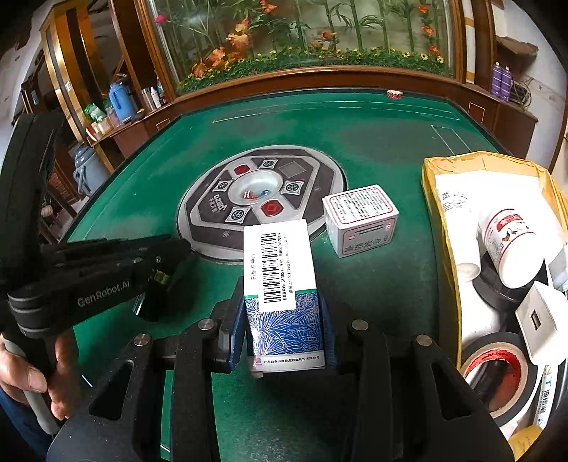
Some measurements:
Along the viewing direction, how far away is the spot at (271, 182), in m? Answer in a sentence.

The estimated depth of the spot at (271, 182) from the camera is 0.239 metres.

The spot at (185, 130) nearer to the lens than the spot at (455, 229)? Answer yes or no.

no

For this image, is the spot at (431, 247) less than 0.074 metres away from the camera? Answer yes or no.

no

